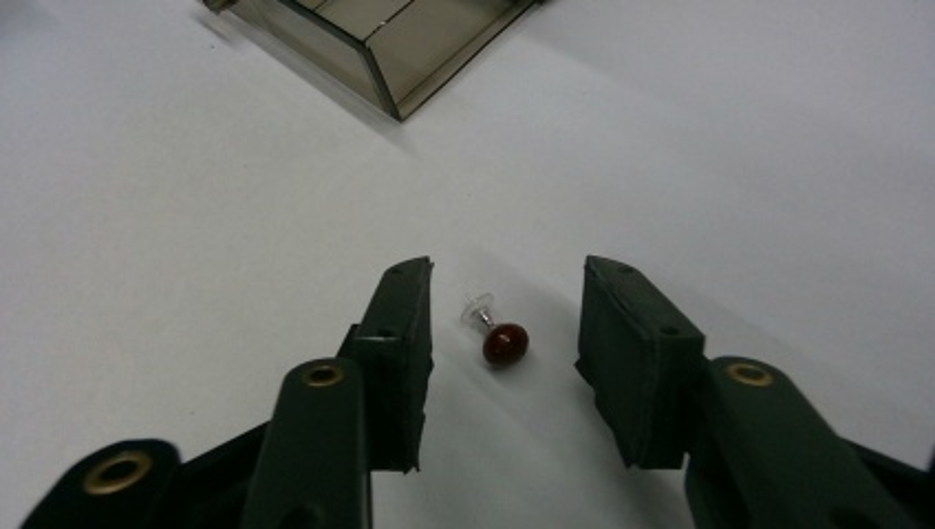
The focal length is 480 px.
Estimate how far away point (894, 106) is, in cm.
13.3
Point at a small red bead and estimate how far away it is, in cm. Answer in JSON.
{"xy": [508, 338], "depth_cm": 11.0}
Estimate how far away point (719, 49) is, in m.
0.154
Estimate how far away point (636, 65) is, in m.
0.157
